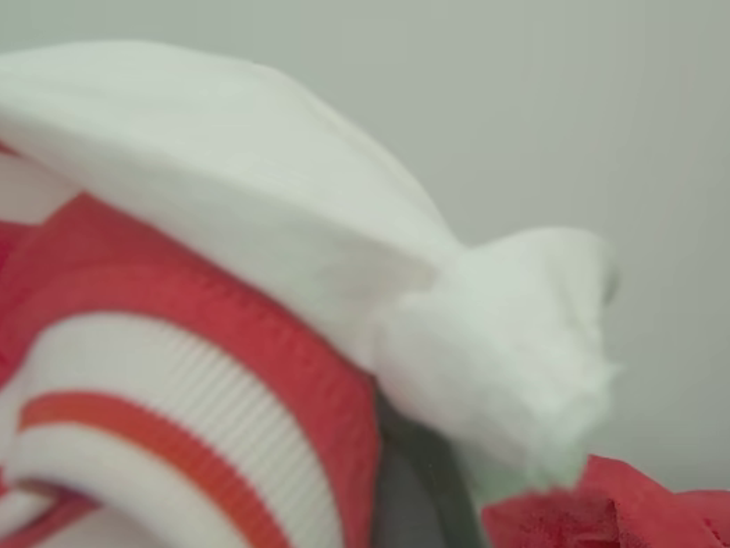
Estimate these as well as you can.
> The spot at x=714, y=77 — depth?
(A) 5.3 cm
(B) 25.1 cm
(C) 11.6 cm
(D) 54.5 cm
D
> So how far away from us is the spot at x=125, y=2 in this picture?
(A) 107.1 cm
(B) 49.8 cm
B
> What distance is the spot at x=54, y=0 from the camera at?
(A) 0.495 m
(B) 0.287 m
A
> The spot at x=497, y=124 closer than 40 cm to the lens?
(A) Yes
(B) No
B
